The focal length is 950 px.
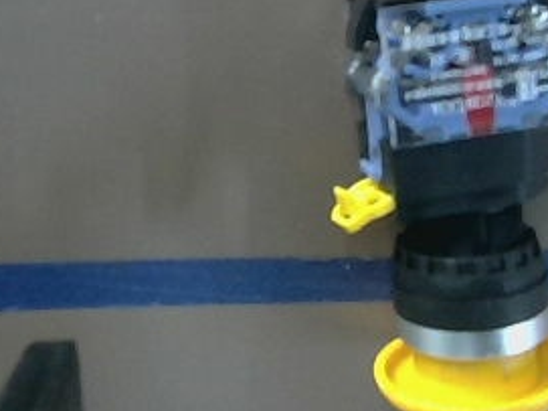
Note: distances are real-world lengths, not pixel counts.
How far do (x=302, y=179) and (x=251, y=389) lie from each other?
0.05m

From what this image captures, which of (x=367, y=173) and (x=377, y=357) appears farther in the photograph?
(x=377, y=357)

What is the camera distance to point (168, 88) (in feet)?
0.58

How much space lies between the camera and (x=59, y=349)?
144 millimetres

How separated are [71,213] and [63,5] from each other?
1.57 inches

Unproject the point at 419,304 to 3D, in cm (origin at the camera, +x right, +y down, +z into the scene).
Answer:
(2.7, 1.8, 17.5)

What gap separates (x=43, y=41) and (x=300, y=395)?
3.54 inches

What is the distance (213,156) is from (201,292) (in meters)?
0.03

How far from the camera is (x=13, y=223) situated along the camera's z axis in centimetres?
18.2

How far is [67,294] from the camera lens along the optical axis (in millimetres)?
188

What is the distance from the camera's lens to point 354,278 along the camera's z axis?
0.642ft

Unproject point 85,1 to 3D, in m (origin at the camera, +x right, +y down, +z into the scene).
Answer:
(-0.034, -0.037, 0.170)

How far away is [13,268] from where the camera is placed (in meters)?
0.18

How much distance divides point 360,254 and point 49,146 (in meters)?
0.07

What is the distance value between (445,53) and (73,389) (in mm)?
79

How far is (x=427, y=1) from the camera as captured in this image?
0.16 meters

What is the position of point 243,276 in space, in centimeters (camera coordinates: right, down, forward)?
(-0.6, 1.4, 19.2)

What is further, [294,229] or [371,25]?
[294,229]

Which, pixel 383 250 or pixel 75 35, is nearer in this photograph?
pixel 75 35

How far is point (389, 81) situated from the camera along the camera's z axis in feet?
0.51

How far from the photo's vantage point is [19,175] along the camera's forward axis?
0.588ft
